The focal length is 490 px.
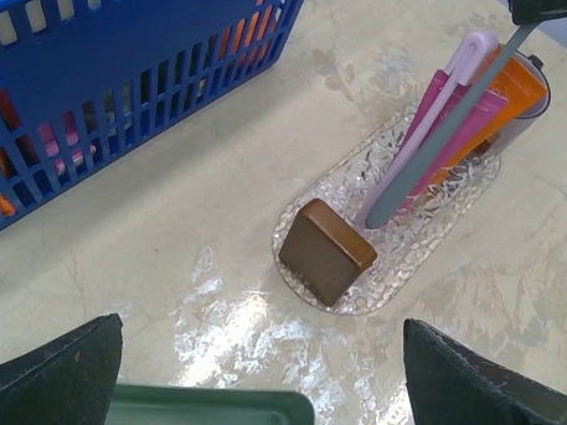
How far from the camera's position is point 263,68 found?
0.485m

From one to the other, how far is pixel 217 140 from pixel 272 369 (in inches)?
8.23

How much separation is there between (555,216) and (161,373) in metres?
0.404

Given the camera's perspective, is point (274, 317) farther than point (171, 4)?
Yes

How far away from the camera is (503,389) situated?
0.287 feet

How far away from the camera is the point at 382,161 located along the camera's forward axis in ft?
1.534

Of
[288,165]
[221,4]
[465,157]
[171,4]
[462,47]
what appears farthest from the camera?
[465,157]

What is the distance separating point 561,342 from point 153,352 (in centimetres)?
34.4

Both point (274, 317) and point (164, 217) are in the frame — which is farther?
point (164, 217)

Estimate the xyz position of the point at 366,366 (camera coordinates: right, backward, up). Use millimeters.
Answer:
(64, -364, -119)

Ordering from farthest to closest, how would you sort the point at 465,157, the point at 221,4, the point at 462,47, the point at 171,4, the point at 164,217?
the point at 465,157
the point at 164,217
the point at 221,4
the point at 171,4
the point at 462,47

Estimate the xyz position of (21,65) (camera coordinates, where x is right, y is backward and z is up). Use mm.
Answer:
(-135, -255, 76)

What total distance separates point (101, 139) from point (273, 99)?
0.592ft

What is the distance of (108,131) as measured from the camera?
36.5cm

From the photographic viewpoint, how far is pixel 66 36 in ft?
0.866

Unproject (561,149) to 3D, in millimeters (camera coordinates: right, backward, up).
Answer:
(307, -533, 69)

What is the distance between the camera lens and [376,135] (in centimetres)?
48.3

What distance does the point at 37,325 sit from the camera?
0.331 metres

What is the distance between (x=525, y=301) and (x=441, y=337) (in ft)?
1.161

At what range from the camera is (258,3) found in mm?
387

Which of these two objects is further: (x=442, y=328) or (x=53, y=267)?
(x=442, y=328)

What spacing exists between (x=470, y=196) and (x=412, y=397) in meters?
0.373

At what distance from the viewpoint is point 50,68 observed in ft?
0.894
